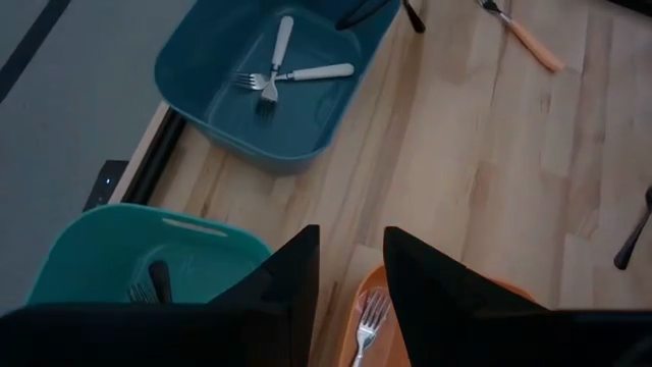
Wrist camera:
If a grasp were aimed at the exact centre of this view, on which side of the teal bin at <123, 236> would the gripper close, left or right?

right

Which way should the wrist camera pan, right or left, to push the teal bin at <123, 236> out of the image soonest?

right

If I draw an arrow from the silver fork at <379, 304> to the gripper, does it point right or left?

left

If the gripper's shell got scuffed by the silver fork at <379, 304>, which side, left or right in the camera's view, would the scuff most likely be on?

right

